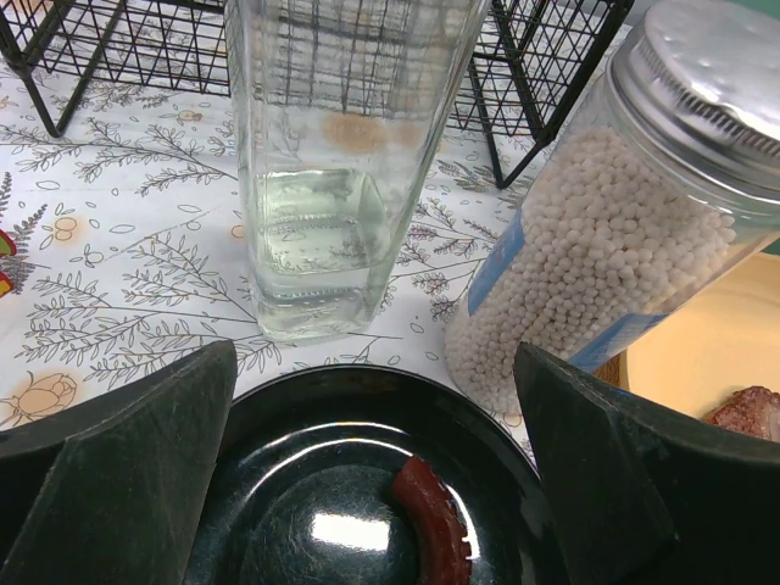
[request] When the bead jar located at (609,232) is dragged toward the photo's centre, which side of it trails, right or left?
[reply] right
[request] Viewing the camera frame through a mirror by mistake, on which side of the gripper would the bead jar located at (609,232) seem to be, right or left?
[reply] left
